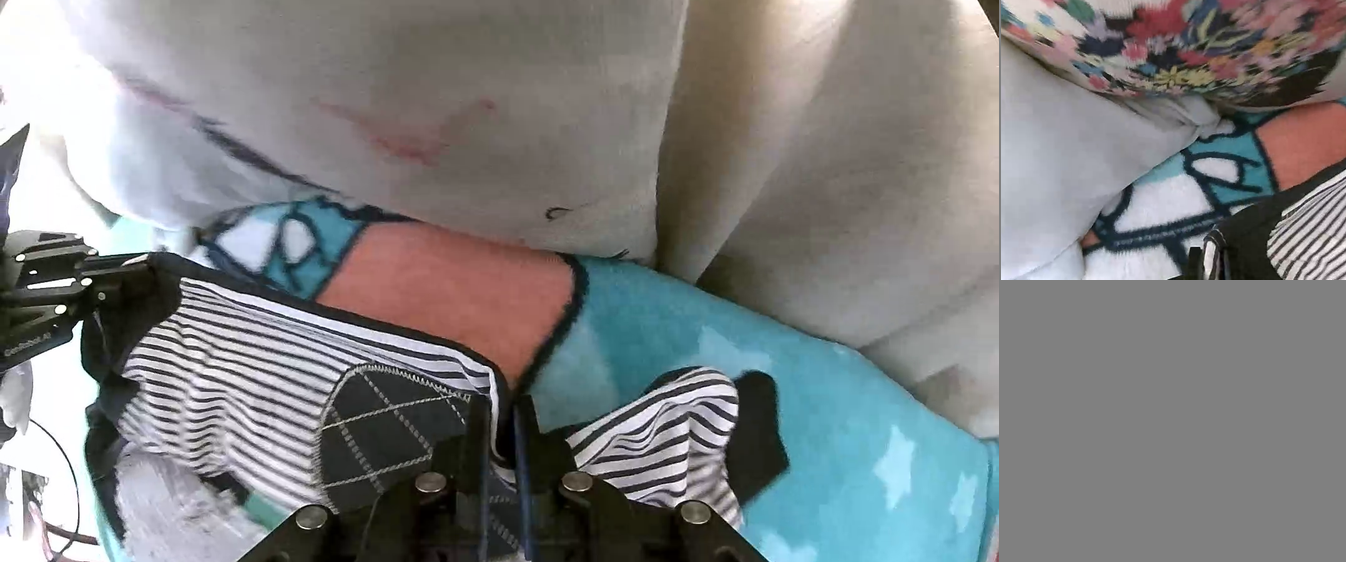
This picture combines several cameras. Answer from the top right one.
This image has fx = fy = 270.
1. Which would the camera see as farther away: the surface at 1008,245 or the blanket at pixel 1163,196? Format: JSON
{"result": "blanket at pixel 1163,196"}
2. am i right that the surface at 1225,172 is further from camera than the surface at 1111,247
Format: JSON
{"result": true}
3. What's the distance to the surface at 1089,143 from the camera position? Measure in centimeters. Format: JSON
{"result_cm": 18.1}
4. Distance from the blanket at pixel 1163,196 to the surface at 1089,143? Measure in centimeters. Format: JSON
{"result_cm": 7.3}
5. Say which is nearer to the lens: the surface at 1059,145 or the surface at 1075,250. Format: JSON
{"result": "surface at 1059,145"}
6. What is the distance between the camera and the surface at 1055,208? Measure in centimeters. Format: JSON
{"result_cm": 17.7}
